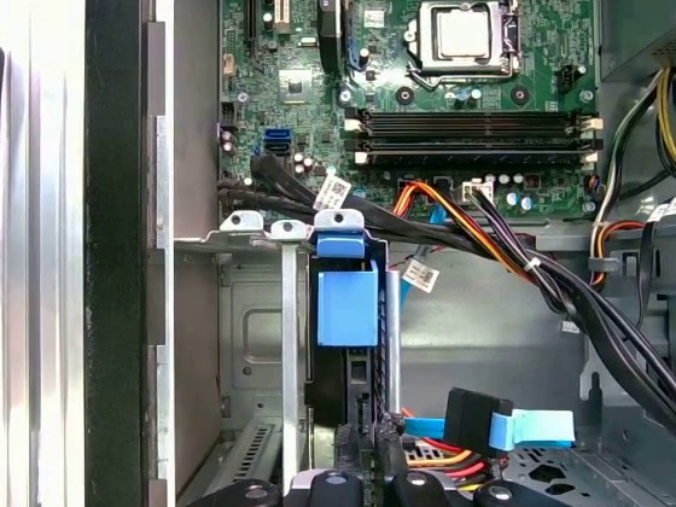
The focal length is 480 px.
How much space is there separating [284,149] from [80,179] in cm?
14.9

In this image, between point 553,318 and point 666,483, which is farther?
point 553,318

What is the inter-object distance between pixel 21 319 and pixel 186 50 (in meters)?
0.225

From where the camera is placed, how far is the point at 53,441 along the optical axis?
32.9 cm

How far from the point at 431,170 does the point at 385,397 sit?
173 millimetres

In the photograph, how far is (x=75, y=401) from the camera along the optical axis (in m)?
0.327

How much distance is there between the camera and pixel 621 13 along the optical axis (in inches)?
11.83

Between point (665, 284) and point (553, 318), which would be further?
point (553, 318)

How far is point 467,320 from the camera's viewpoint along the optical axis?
12.96 inches

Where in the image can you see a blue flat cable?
(531, 426)

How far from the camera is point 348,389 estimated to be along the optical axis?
6.83 inches

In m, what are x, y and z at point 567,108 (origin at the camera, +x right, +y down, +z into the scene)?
(0.152, -0.096, 0.313)

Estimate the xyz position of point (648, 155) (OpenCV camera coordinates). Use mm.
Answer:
(208, -66, 318)

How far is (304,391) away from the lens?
173mm

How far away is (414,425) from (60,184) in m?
0.287

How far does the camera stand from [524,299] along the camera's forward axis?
0.330 metres

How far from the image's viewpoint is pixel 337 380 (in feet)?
0.568

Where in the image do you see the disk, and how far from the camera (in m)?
(348, 309), 0.169 m

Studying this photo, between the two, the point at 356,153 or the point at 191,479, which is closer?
the point at 191,479
